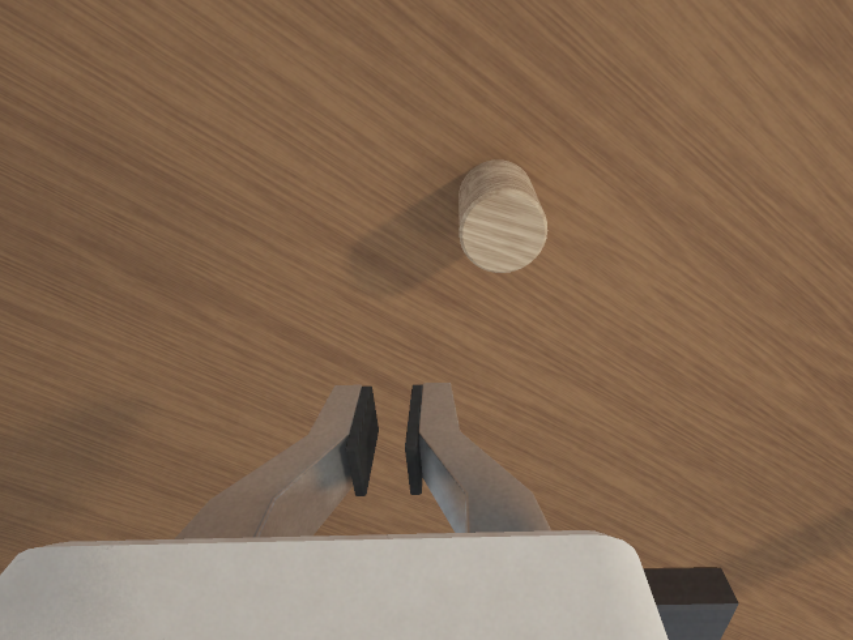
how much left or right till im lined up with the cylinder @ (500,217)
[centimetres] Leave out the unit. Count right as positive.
3.0
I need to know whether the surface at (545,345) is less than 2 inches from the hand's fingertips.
No.
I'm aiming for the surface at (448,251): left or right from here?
right
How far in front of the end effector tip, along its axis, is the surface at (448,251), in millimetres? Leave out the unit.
119
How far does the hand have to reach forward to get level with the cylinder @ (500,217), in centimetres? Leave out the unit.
7.8
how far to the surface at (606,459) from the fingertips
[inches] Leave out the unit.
8.7
